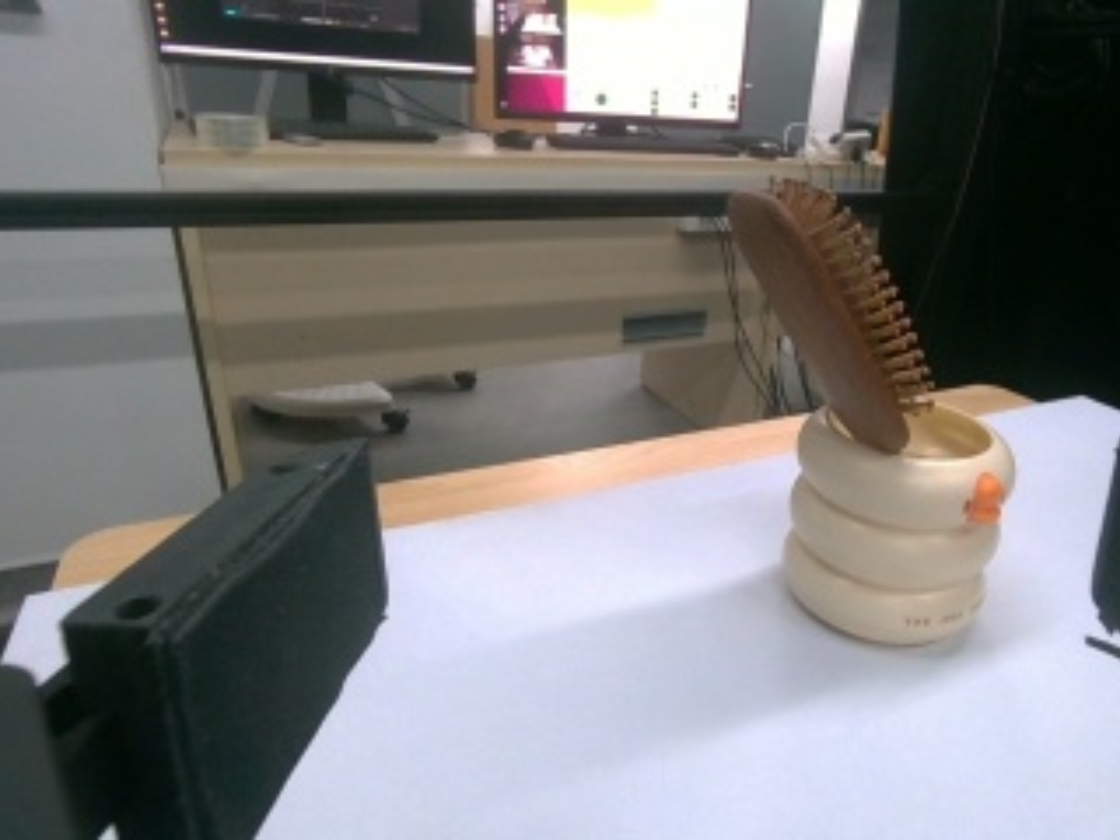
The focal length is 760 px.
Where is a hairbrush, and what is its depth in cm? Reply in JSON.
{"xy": [799, 236], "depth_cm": 28.2}
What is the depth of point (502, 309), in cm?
153.7
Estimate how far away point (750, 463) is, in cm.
54.7
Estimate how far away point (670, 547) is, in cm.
44.2
